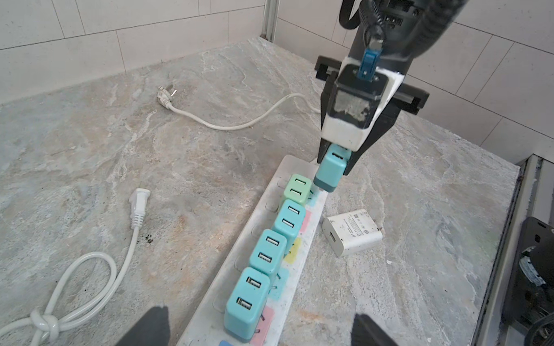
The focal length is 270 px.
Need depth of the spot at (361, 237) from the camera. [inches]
about 13.4 inches
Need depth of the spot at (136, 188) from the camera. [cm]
about 35.7 centimetres
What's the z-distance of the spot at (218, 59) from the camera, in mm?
about 654 millimetres
